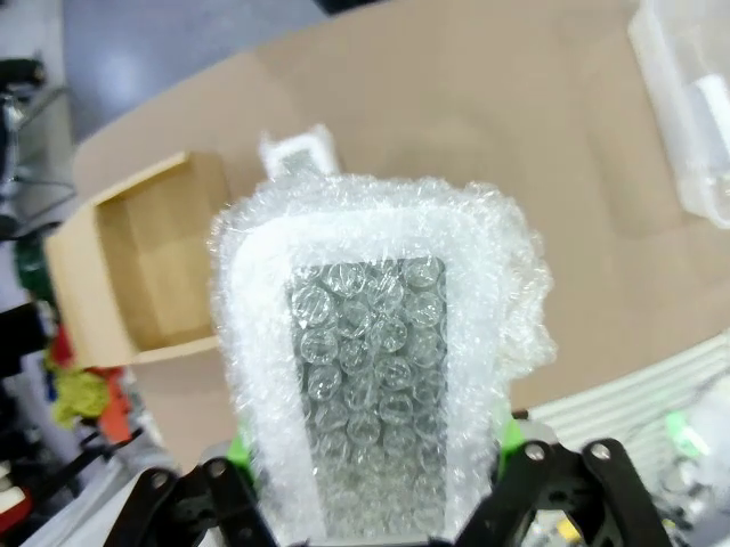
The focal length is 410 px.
Work out whether the point at x=300, y=435 or the point at x=326, y=158 is the more distant one. Tell me briefly.
The point at x=326, y=158 is farther.
Guess how far the point at x=374, y=46 is from the lens. (Unit: centimetres) Tell me briefly.
49.3 cm or so.
Tell me if the point at x=653, y=315 is beyond 100 cm from the camera.
no
Checking: how far is the point at x=121, y=206 from my camera right now in centimetres? Tell me briefly.
54.7 cm.
What's the camera's distance to the point at x=656, y=241 in centimetres? Tell me briefly.
Somewhere near 48.8 cm.
